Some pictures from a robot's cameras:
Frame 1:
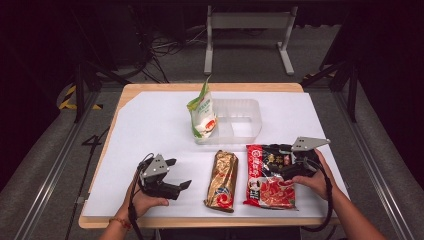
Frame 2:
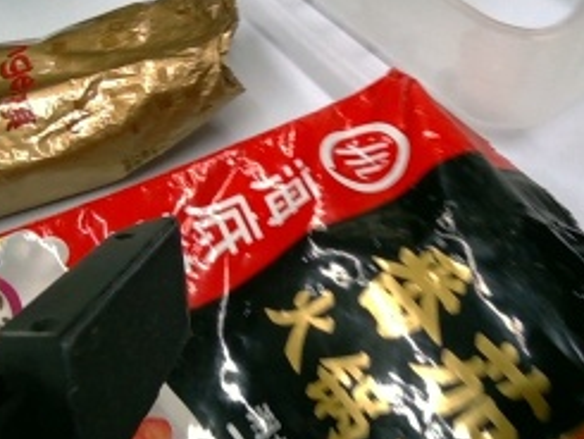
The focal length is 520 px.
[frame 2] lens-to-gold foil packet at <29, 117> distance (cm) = 17.7
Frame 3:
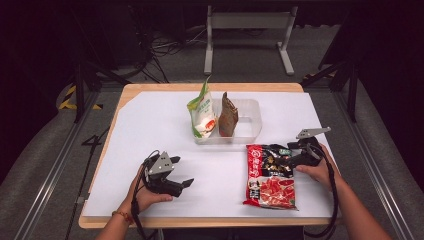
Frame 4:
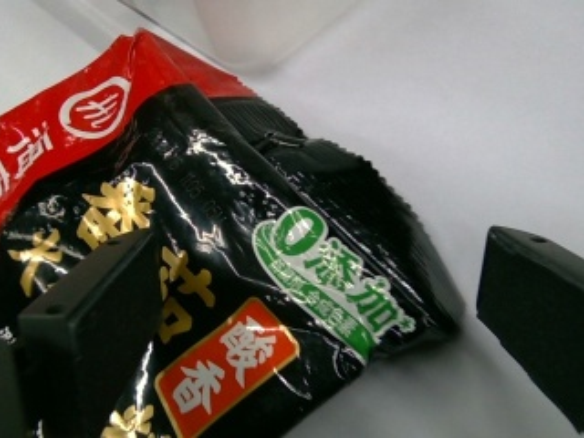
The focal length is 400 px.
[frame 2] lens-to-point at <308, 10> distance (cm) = 25.0
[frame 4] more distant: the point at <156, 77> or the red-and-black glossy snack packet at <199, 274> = point at <156, 77>
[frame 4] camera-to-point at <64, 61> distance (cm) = 19.9
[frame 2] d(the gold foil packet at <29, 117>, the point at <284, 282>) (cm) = 10.6
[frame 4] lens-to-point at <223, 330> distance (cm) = 8.6
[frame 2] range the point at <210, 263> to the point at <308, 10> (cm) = 16.0
